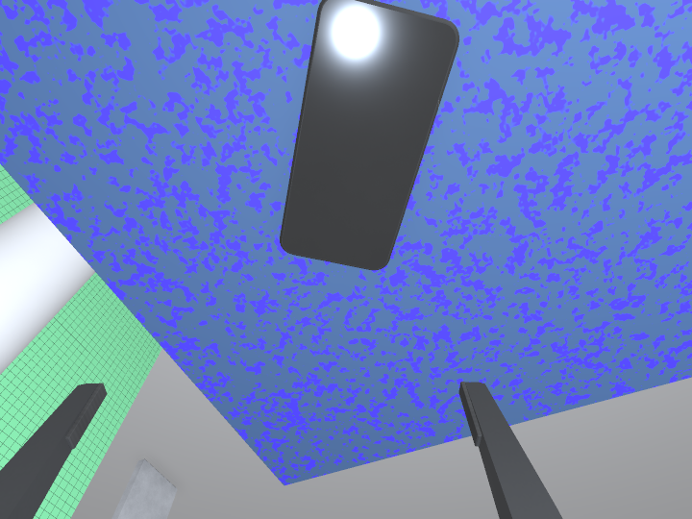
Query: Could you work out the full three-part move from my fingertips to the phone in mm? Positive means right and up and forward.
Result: 30, 40, 150
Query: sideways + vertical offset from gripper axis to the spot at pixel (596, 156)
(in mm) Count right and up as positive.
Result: 166, 23
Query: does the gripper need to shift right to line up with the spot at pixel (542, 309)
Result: yes
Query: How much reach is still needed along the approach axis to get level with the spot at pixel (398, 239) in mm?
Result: 158
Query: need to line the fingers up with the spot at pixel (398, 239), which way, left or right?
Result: right
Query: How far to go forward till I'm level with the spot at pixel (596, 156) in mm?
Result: 155
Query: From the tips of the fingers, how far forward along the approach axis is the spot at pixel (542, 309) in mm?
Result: 156
